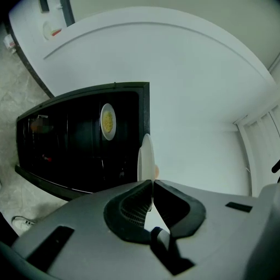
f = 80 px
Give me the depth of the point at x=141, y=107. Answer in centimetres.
23.8
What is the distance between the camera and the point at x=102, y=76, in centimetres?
51.5
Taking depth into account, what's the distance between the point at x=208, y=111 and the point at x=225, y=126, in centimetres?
66.1
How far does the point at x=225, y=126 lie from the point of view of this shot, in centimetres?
98.1
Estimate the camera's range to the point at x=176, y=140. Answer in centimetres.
95.3
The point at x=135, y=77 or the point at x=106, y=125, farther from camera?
point at x=135, y=77
